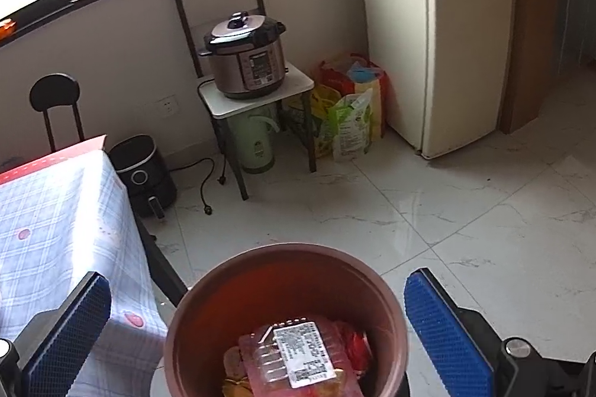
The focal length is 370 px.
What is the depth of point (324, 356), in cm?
36.2
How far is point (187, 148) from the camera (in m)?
1.757
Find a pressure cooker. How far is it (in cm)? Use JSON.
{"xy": [241, 48], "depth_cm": 114.8}
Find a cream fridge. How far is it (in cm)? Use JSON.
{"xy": [438, 16], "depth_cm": 104.3}
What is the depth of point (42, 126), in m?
1.420
